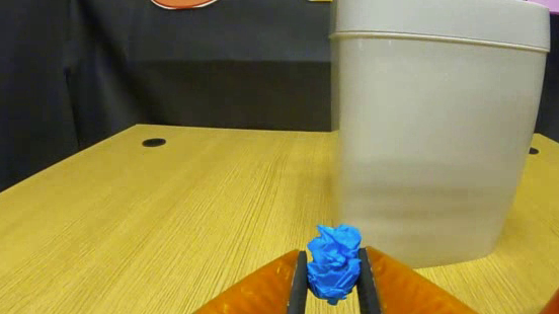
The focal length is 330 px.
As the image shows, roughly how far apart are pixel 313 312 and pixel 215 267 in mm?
103

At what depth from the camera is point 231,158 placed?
1.802 feet

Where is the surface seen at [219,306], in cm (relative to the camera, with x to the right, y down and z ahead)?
(-2.3, 6.0, 10.2)

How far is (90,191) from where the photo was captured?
40.9 centimetres

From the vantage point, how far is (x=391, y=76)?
0.20 meters

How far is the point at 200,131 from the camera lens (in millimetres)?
700

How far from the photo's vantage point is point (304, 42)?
2.206ft

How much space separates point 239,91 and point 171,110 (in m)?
0.20

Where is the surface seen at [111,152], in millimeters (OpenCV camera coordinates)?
(-323, -1, 564)

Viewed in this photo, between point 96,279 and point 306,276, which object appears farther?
point 96,279

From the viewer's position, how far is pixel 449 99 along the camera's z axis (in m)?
0.20

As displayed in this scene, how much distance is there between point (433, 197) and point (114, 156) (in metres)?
0.53

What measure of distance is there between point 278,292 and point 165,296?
0.18m

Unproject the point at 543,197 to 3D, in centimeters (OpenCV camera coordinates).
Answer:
(36.6, 7.9, 34.5)

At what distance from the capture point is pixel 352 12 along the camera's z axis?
190 millimetres

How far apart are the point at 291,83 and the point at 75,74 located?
61.3 cm

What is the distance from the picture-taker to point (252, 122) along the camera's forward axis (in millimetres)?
748

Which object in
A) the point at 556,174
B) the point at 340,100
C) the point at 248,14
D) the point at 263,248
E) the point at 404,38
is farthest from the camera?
the point at 248,14

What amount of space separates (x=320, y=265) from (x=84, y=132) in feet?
3.00

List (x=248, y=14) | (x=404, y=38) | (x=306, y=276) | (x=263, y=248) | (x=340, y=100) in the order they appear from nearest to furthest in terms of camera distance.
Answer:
(x=306, y=276) < (x=404, y=38) < (x=340, y=100) < (x=263, y=248) < (x=248, y=14)

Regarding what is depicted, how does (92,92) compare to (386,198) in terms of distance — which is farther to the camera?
(92,92)

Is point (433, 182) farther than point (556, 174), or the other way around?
point (556, 174)

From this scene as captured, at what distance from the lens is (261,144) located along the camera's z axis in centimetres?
61.5
